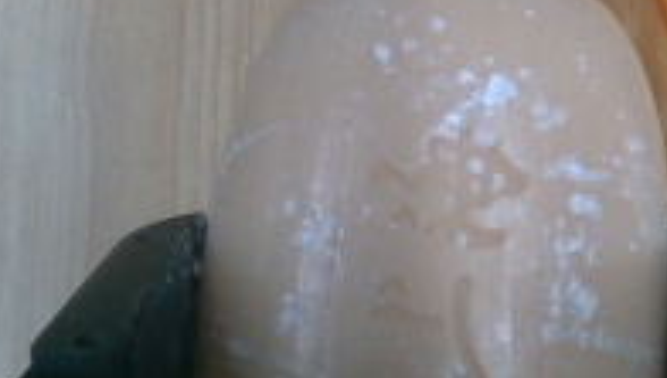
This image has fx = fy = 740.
What depth would a depth sensor at the camera report for the soap at [440, 280]? 72 mm
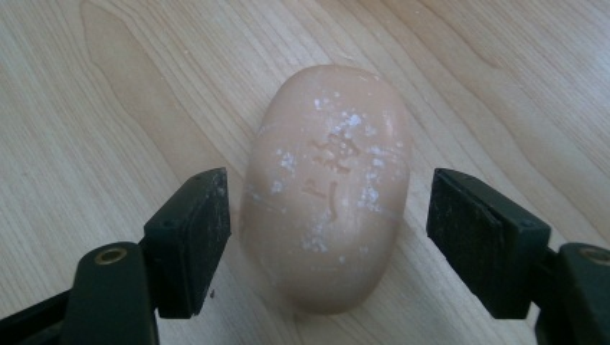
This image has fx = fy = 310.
What depth would a depth sensor at the camera report for the pale peach oval soap bar at [327, 194]? 101 mm
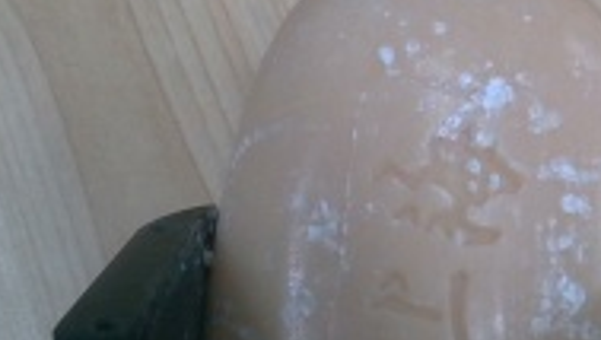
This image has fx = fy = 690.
What depth would a depth sensor at the camera report for the pale pink soap bar at [437, 284]? 71 mm
